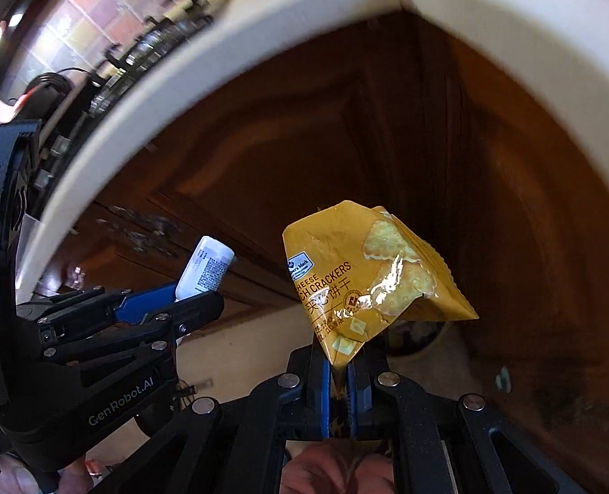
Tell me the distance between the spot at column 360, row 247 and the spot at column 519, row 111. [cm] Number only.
14.0
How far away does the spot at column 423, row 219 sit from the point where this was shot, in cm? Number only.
59.9
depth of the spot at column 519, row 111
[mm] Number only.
119
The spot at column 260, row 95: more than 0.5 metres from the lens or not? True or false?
False
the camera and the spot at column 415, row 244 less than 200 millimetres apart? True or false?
True
